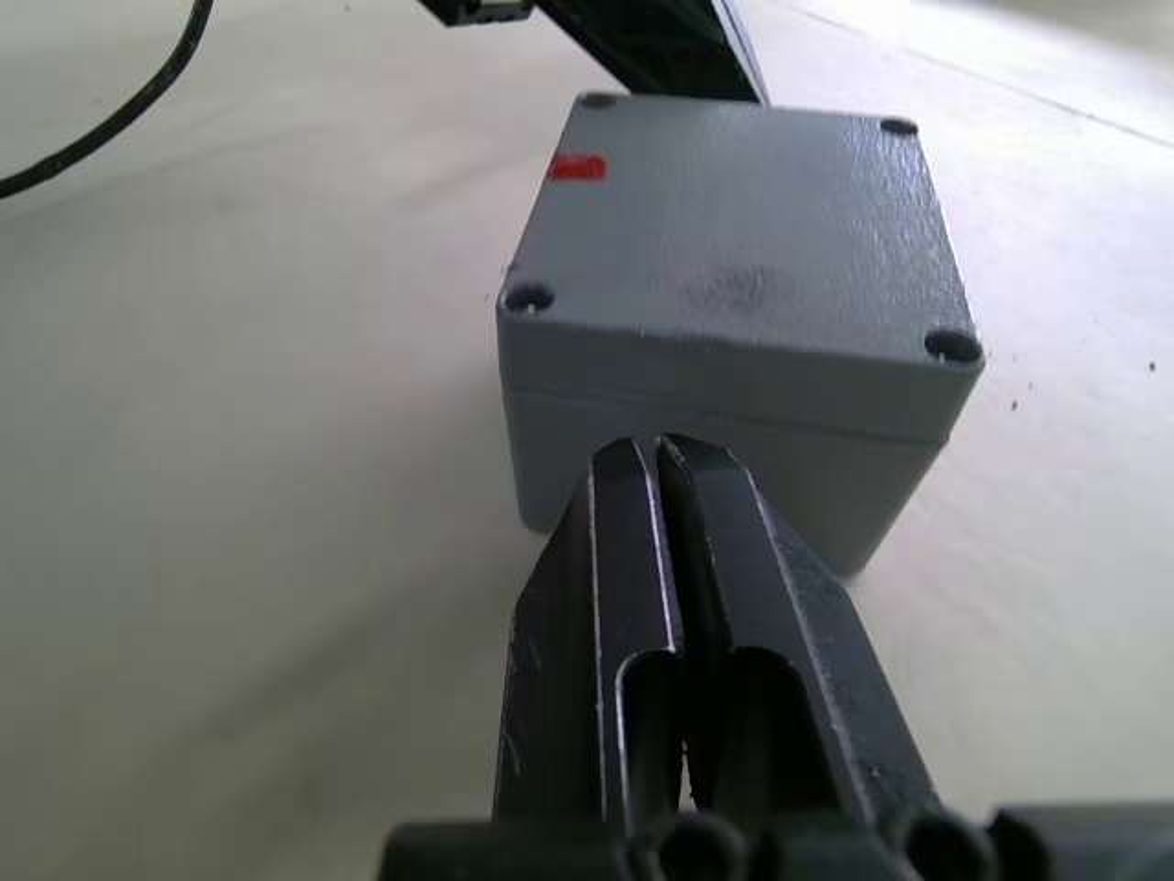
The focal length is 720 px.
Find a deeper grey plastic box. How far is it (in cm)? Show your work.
Location: (730, 276)
Endpoints: (501, 293), (982, 363)
Span in the image = √((982 - 501)² + (363 - 293)²) = 486 px
True span ≈ 6.7 cm
Depth = focal length × true span / span in the image = 720 × 6.7 / 486 = 9.9 cm
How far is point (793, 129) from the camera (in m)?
0.14
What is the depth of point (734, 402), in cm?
10.1
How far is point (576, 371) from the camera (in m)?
0.10
